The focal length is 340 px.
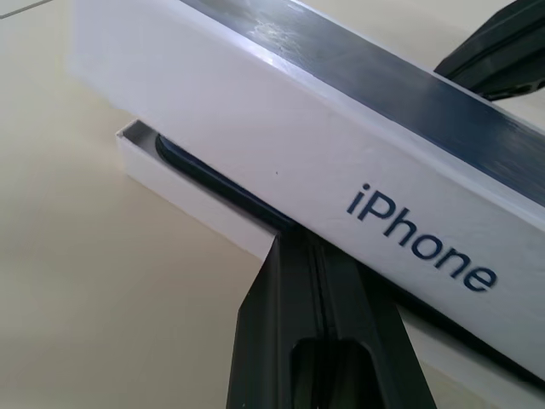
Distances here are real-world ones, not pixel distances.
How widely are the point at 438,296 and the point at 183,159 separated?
2.85 inches

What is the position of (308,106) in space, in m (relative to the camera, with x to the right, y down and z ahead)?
(0.007, -0.018, 0.062)

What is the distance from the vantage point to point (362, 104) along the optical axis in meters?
0.06

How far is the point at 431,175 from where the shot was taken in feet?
0.19

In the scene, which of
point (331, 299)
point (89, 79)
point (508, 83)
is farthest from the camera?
point (508, 83)

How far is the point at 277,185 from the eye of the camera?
7.2 cm

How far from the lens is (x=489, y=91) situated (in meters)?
0.14

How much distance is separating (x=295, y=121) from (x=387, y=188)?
21 mm

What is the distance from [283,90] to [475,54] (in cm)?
12.1

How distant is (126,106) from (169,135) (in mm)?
14

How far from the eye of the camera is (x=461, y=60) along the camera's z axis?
0.14 meters

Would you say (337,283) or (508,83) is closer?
(337,283)

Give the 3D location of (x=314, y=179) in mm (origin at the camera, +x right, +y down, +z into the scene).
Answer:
(8, -5, 67)

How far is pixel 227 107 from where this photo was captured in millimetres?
70

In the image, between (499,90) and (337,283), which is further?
(499,90)

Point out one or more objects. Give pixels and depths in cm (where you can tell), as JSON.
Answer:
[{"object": "phone", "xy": [206, 175], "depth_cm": 9.4}, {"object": "white box", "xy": [188, 201]}]

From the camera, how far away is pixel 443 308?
0.225 ft

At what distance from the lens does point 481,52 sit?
0.452 feet
